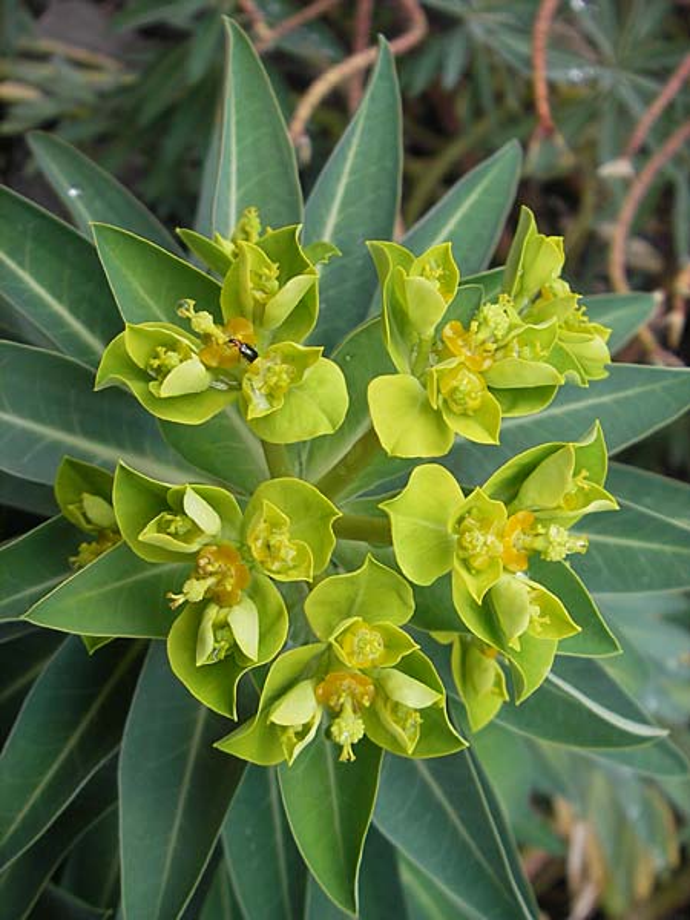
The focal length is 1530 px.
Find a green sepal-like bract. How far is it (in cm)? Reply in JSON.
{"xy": [177, 385], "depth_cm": 24.3}
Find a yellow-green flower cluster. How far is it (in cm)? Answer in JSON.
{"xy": [238, 344], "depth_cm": 25.0}
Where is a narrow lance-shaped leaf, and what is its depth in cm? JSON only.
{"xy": [347, 195], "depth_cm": 34.1}
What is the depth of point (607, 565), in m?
0.318
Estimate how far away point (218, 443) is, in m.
0.283
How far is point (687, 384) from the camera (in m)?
0.332
